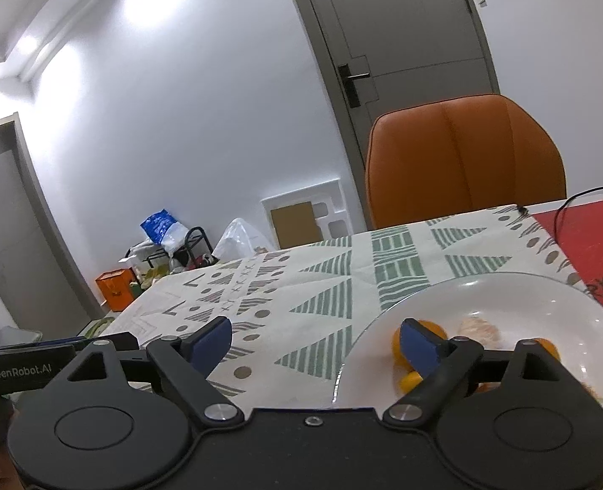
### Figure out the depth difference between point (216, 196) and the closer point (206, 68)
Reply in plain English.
The extra depth of point (216, 196) over point (206, 68) is 0.34 m.

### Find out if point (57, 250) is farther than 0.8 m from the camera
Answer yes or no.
yes

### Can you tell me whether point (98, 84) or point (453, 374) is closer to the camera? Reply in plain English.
Between point (98, 84) and point (453, 374), the one that comes first in depth is point (453, 374).

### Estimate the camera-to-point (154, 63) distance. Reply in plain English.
The estimated depth of point (154, 63) from the camera is 1.54 m.

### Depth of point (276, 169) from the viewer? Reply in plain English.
From the lens, point (276, 169) is about 1.70 m away.

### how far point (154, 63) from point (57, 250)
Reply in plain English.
The distance separating point (154, 63) and point (57, 250) is roughly 1.75 m.

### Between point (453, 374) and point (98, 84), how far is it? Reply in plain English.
The estimated distance from point (453, 374) to point (98, 84) is 2.44 m.

